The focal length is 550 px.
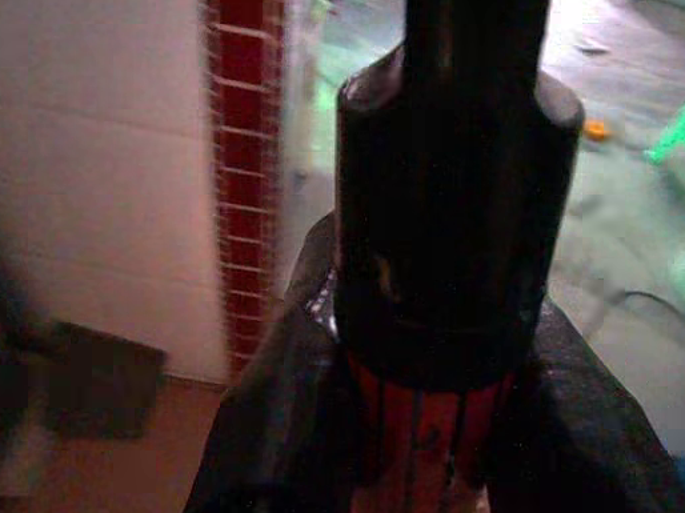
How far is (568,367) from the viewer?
65 millimetres

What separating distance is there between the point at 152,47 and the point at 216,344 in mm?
466

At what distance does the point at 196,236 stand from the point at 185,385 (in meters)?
0.36

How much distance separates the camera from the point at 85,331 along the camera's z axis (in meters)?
0.84

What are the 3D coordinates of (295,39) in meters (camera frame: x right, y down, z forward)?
(-0.041, -0.188, 0.475)

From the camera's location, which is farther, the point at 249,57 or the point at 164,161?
the point at 164,161

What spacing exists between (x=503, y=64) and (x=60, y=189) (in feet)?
2.11

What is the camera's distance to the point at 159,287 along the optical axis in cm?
73.1

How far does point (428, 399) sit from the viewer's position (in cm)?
6.1

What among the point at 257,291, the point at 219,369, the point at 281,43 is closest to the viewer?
the point at 281,43

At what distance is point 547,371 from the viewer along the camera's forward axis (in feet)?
0.21

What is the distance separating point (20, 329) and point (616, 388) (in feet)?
3.10

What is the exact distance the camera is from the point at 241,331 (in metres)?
0.77

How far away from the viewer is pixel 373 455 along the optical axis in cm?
7.0

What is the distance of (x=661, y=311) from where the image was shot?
110.4 centimetres

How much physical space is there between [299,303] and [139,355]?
85.5 centimetres

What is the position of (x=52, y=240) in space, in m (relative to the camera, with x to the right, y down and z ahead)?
(-0.355, -0.019, 0.687)

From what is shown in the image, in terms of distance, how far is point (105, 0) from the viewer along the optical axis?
0.44 m

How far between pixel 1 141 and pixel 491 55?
63.5cm

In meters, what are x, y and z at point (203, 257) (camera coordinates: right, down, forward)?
(-0.167, 0.002, 0.665)

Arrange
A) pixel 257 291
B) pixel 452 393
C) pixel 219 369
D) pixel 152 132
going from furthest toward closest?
1. pixel 219 369
2. pixel 257 291
3. pixel 152 132
4. pixel 452 393

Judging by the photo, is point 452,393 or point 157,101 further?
point 157,101
